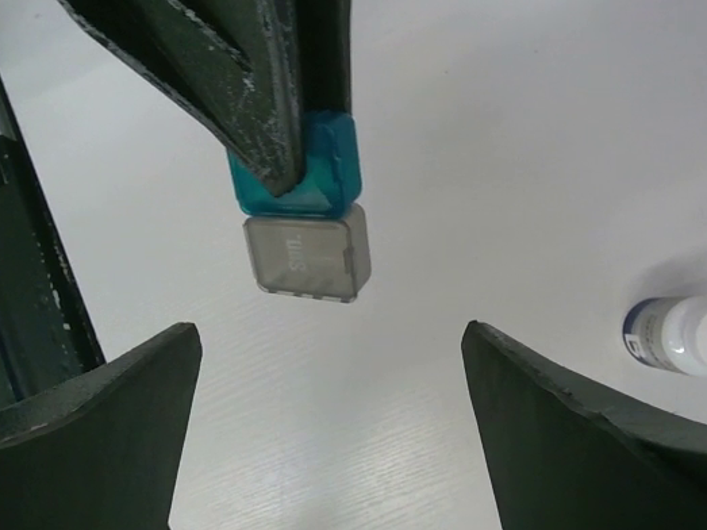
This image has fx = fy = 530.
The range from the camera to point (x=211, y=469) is 401 mm.
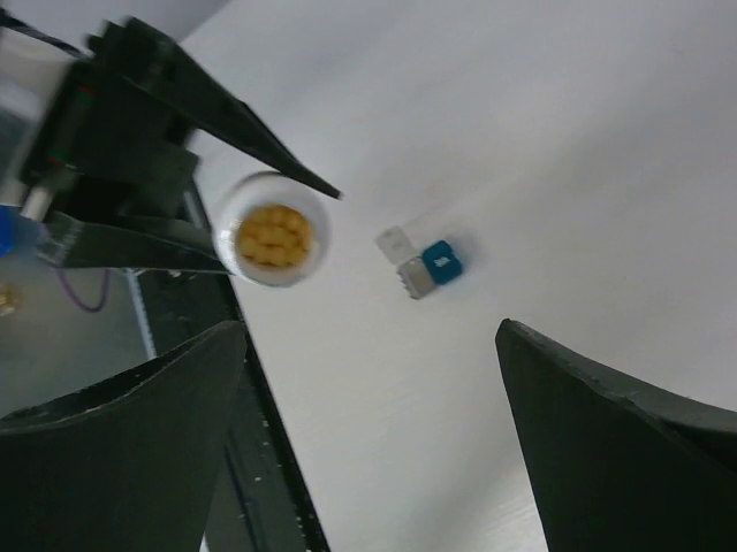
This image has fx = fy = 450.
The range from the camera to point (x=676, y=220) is 391 mm.
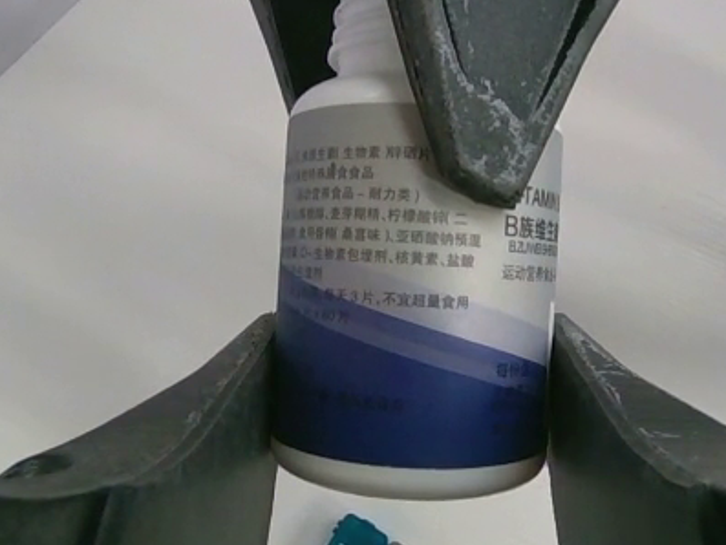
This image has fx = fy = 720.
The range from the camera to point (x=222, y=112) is 563 mm.
